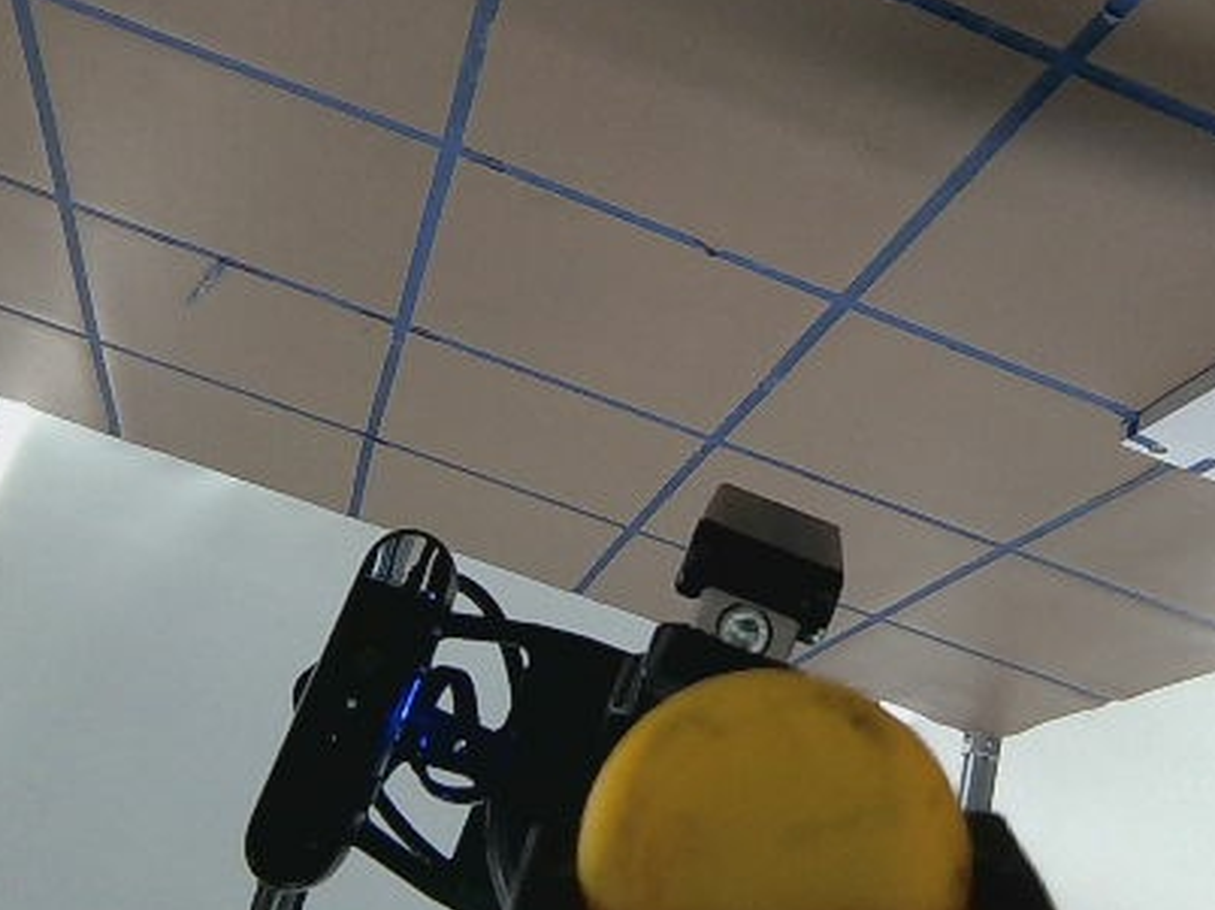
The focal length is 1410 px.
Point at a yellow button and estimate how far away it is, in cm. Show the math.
Position in the image: (772, 860)
Edge pixels: (581, 887), (968, 887)
Span in pixels = 968 - 581 = 387 px
True span ≈ 3.8 cm
Distance = focal length * true span / span in pixels = 1410 * 3.8 / 387 = 13.8 cm
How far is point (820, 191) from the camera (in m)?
0.72
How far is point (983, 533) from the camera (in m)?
1.05
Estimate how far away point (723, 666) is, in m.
0.23
